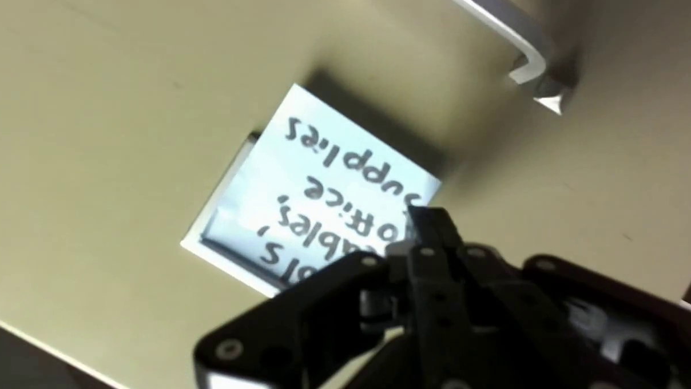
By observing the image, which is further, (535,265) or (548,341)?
(535,265)

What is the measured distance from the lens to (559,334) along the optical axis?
8.6 centimetres

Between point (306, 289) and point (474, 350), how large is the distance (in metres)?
0.045

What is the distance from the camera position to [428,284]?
0.107m

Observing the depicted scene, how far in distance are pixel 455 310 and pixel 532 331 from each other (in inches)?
0.63

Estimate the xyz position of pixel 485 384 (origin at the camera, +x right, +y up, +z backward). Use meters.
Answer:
(0.026, -0.036, -0.079)

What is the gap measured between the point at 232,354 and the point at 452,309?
4.9cm

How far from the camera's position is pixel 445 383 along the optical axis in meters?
0.070

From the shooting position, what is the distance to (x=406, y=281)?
116mm

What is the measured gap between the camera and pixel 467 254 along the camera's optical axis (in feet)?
0.431

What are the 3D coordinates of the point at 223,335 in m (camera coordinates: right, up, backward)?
(-0.027, -0.032, -0.093)

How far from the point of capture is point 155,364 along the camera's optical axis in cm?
30.4

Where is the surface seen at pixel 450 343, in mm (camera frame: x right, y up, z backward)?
(21, -30, -83)

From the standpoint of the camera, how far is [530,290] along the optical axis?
0.102 m

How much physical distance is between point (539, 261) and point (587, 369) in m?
0.054

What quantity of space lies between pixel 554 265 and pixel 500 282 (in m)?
0.024

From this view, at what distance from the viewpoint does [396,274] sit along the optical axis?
0.125 metres

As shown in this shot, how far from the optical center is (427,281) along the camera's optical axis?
0.110 metres

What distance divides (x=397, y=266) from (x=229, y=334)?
5.6 cm
